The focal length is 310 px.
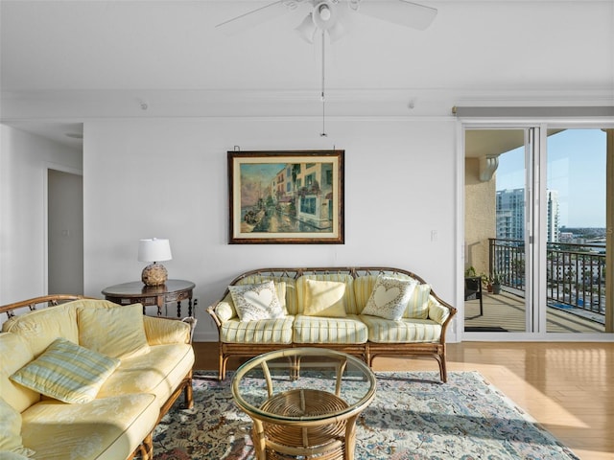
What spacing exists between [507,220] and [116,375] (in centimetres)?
415

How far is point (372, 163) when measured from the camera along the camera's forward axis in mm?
3658

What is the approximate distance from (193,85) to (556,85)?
13.3 feet

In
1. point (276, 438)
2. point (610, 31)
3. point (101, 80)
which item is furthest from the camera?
point (101, 80)

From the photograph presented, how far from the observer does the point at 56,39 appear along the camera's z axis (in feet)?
8.54

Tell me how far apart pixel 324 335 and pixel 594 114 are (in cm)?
393

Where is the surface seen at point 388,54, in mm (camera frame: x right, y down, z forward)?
(736, -1597, 2826)

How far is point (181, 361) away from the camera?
2162mm

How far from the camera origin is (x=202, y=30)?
8.18 feet

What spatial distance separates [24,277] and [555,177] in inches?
263

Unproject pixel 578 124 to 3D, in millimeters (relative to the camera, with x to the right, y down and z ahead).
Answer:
(3232, -1260, 3701)

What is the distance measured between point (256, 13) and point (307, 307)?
2.47 metres

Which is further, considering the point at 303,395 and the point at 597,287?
the point at 597,287

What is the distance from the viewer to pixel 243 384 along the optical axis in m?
1.81

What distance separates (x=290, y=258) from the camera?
3.67 metres

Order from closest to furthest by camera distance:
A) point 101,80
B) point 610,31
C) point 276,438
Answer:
point 276,438 → point 610,31 → point 101,80

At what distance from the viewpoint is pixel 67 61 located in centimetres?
295

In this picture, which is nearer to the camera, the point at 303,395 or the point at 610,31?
the point at 303,395

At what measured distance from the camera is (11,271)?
375 centimetres

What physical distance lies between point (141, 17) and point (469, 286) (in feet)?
13.8

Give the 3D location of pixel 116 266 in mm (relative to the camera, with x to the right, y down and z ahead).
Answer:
(-2253, 437, 3686)

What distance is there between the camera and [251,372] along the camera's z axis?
194 cm

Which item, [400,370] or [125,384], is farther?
[400,370]
